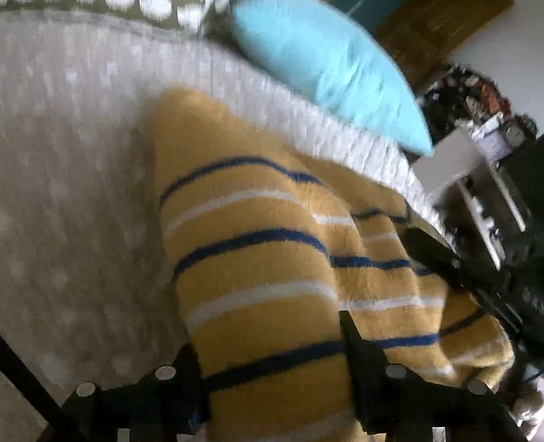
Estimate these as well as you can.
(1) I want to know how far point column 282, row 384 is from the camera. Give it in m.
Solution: 0.078 m
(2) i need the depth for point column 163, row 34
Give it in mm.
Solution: 299 mm
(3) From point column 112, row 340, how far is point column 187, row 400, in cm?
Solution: 8.8 cm
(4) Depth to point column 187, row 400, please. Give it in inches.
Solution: 2.6 in
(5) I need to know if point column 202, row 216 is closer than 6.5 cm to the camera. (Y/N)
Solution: N
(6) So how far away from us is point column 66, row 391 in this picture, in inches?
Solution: 3.7 in
